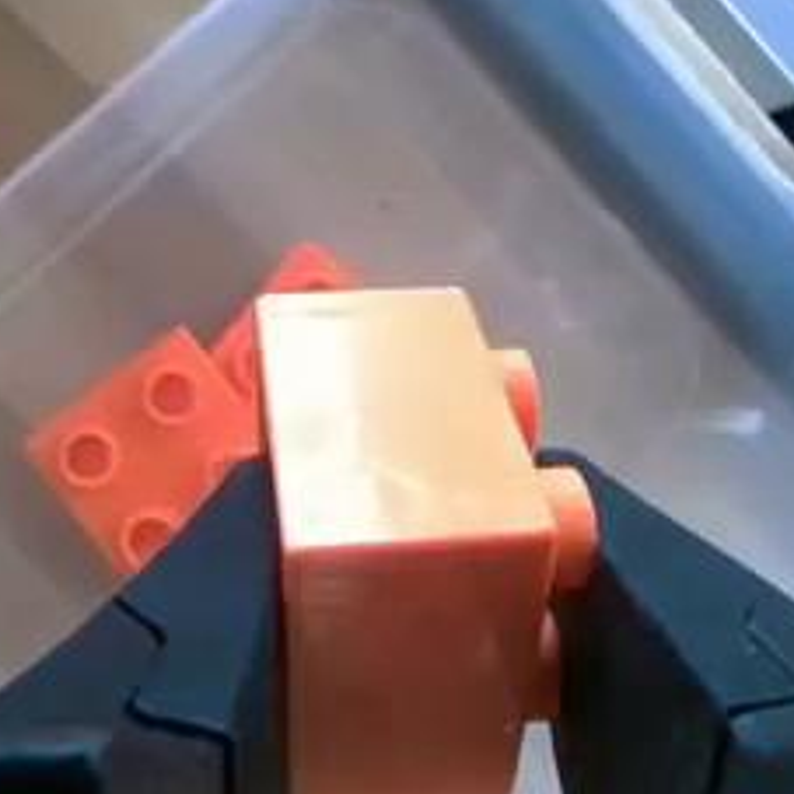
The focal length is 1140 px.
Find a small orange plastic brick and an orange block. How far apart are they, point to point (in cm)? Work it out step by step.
Small orange plastic brick: at (134, 452), depth ≈ 17.9 cm
Orange block: at (438, 533), depth ≈ 8.3 cm
Gap across the image ≈ 3.7 cm
Depth gap = 17.9 - 8.3 = 9.6 cm
Straight-line distance = √(gap across the image² + depth gap²) = √(3.7² + 9.6²) = 10.3 cm
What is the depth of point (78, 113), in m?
0.227
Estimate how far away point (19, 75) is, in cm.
22.5
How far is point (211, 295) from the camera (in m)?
0.230
